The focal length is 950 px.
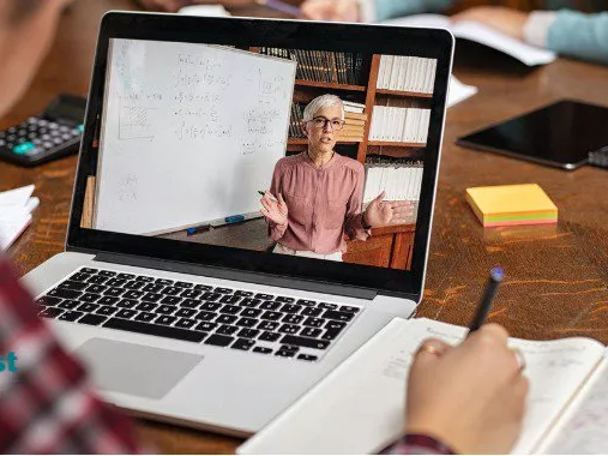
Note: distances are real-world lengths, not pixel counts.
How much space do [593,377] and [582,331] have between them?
0.42 feet

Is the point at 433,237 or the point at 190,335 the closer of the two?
the point at 190,335

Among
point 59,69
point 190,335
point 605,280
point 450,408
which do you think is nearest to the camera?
point 450,408

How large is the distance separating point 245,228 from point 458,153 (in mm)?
514

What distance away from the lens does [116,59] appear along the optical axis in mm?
973

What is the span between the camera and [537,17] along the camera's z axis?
1.81 meters

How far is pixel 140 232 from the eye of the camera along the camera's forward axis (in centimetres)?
95

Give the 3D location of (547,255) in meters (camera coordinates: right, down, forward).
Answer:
(0.26, 0.03, 1.02)

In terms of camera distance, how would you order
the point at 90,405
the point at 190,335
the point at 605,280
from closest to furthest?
the point at 90,405 < the point at 190,335 < the point at 605,280

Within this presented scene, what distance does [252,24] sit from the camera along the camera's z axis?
95cm

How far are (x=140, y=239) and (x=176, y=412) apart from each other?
29cm

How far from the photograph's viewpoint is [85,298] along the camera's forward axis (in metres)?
0.88

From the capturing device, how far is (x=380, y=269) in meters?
0.88

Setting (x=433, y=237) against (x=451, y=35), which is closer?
(x=451, y=35)

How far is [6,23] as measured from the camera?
19.0 inches

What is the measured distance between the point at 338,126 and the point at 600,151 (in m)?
0.54

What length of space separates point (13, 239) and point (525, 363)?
58 centimetres

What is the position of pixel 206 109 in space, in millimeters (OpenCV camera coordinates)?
(-96, -117, 938)

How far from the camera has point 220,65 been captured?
0.95 metres

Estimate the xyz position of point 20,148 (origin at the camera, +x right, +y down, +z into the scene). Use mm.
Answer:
(-383, -108, 1276)

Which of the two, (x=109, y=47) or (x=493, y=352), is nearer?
(x=493, y=352)

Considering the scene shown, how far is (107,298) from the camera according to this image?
0.87m

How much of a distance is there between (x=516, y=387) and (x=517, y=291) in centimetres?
30
